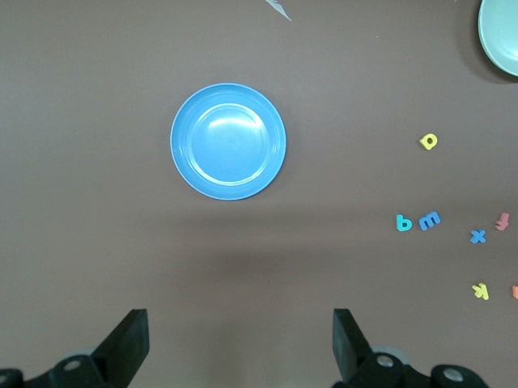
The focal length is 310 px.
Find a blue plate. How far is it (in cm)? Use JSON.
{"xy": [227, 131], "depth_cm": 55.0}
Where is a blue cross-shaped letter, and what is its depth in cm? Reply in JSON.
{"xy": [477, 238], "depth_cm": 58.6}
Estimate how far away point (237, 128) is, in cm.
54.9
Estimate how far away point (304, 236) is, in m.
0.586
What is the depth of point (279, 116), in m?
0.527
